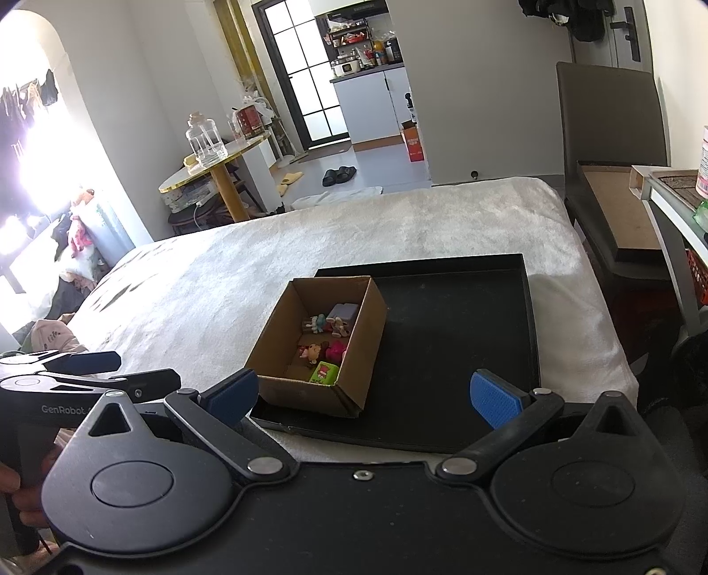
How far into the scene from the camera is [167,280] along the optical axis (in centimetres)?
93.0

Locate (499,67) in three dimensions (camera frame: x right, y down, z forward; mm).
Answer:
(647, -1067, 1211)

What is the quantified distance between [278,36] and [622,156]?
322.6cm

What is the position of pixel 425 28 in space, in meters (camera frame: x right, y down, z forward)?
(0.290, -1.233, 1.166)

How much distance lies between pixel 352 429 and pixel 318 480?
0.376 metres

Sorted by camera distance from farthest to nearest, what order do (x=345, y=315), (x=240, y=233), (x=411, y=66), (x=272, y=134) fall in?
1. (x=272, y=134)
2. (x=411, y=66)
3. (x=240, y=233)
4. (x=345, y=315)

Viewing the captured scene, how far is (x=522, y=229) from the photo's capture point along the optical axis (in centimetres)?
61.5

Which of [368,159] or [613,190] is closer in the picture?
[613,190]

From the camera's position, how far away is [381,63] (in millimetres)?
2365

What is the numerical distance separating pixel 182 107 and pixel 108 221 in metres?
0.914

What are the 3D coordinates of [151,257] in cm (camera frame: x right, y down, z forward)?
(-86.7, -14.0, 114.4)

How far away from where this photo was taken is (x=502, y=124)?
1.408 metres

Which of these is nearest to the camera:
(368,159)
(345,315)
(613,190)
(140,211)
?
(345,315)

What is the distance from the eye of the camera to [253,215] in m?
1.884

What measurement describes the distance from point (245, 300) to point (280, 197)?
1654mm

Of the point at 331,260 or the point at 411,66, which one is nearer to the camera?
the point at 331,260

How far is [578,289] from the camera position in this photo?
452 millimetres

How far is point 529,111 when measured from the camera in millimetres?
1317

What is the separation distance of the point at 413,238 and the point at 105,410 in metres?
0.692

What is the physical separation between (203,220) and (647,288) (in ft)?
5.939

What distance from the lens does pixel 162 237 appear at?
5.399 ft

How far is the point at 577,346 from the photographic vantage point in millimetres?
382
